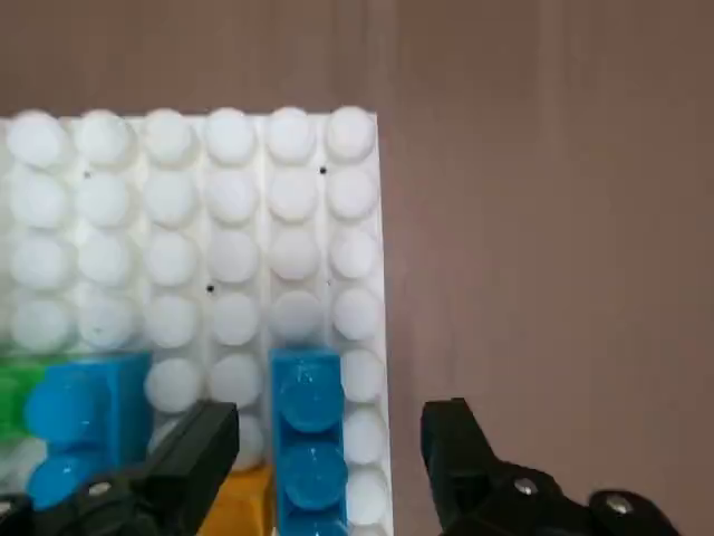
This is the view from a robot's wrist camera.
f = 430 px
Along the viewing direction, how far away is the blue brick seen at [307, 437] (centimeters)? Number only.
18.2
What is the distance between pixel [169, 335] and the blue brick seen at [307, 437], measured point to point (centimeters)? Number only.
8.9
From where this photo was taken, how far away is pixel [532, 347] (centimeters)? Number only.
26.5
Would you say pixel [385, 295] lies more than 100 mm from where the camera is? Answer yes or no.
Yes.
